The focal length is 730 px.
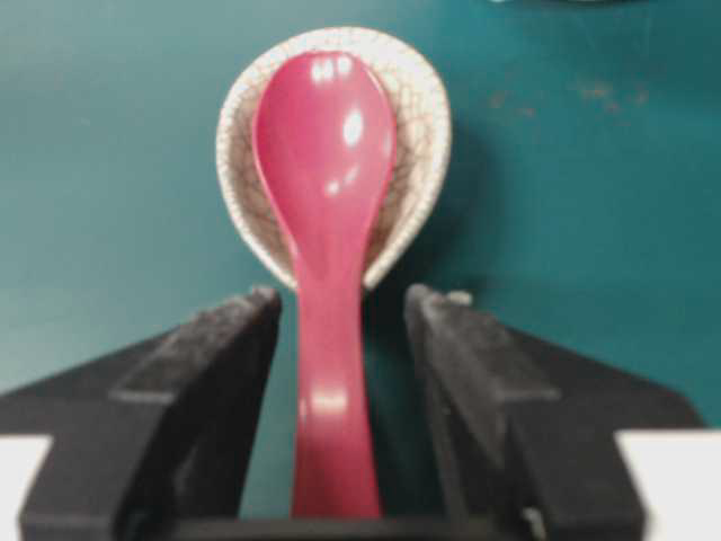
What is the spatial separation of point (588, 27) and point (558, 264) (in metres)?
0.100

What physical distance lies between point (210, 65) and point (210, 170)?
0.050 m

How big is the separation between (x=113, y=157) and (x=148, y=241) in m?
0.039

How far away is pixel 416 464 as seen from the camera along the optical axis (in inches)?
7.21

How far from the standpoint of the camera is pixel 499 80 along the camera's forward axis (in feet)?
0.815

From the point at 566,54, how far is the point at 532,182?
0.057 metres

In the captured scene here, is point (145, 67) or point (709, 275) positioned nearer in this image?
point (709, 275)

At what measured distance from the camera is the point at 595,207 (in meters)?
0.219

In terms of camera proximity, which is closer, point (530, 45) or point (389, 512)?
point (389, 512)

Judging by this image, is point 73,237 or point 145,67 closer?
point 73,237

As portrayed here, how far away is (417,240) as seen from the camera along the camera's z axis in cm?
21.9

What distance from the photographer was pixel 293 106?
0.213m

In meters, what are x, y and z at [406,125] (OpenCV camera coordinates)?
(0.014, -0.045, 0.213)

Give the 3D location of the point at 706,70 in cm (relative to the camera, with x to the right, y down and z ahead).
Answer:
(11.6, -7.0, 24.2)

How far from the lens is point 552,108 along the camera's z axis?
24.0cm

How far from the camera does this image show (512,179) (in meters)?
0.227

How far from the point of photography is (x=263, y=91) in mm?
219

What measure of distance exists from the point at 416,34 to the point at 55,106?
0.131 meters

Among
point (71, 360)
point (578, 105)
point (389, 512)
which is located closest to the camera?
point (389, 512)

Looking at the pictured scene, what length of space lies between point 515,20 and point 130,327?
170 mm

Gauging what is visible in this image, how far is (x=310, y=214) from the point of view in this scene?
0.636 ft

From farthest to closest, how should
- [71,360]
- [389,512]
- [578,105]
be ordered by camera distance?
1. [578,105]
2. [71,360]
3. [389,512]

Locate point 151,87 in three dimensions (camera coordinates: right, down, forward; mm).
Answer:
(-73, -70, 262)
